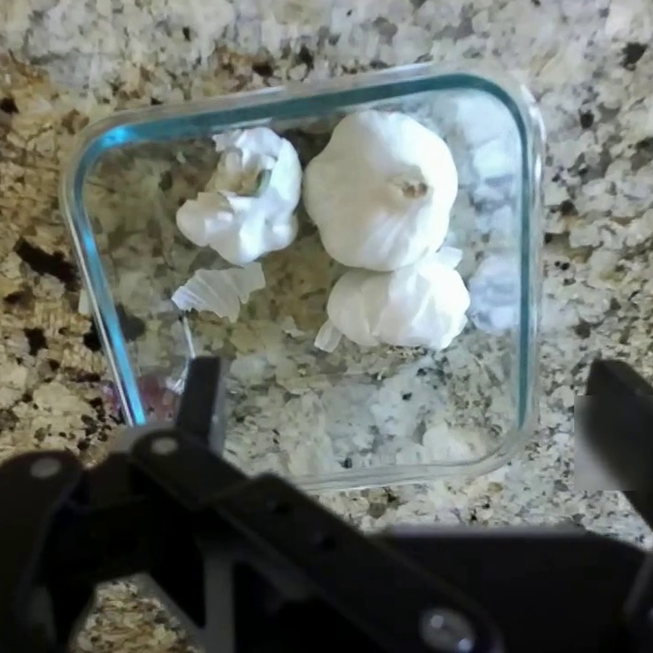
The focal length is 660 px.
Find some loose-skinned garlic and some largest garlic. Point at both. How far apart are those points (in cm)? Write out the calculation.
Loose-skinned garlic: pixel (247, 199), depth ≈ 24.0 cm
Largest garlic: pixel (383, 192), depth ≈ 24.3 cm
Gap across the image ≈ 5.0 cm
Depth gap = 24.3 − 24.0 = 0.3 cm
Total distance = √(gap across the image² + depth gap²) = √(5.0² + 0.3²) = 5.0 cm
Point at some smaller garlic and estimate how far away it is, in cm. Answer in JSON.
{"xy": [401, 304], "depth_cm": 26.5}
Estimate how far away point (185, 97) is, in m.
0.272
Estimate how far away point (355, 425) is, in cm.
34.4
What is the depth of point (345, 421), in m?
0.343
